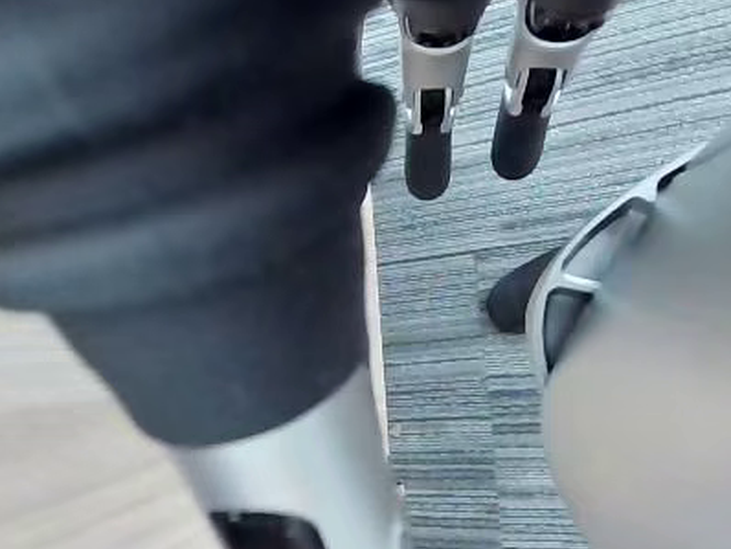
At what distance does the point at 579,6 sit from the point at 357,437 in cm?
10.7

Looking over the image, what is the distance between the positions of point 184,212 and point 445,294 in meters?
0.571

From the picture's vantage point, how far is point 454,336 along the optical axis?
59.4cm

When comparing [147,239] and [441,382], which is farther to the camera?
[441,382]

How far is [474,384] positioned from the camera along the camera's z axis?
22.86 inches

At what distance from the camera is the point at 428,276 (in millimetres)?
611

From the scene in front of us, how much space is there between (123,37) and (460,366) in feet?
1.881

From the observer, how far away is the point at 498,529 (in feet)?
1.813

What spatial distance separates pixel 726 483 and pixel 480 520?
1.629 ft

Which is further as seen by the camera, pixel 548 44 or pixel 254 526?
pixel 548 44

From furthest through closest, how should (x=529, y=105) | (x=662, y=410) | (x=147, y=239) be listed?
(x=529, y=105)
(x=662, y=410)
(x=147, y=239)

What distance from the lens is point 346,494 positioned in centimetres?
5.9

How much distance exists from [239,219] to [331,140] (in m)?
0.011

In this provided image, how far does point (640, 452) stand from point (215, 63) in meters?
0.140

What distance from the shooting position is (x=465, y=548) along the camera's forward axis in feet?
1.838

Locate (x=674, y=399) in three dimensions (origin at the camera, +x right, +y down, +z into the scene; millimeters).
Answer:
(72, 29, 130)

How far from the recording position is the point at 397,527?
0.066m

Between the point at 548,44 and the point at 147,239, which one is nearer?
the point at 147,239

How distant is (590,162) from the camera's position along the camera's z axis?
1.874 ft

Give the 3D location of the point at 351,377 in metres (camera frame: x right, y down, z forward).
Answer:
(-0.002, 0.011, 0.060)

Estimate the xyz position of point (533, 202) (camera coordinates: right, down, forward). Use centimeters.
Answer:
(17.1, -7.3, 58.5)

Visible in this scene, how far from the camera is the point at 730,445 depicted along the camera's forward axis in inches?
4.48

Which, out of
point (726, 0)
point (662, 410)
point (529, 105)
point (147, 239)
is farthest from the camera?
point (726, 0)
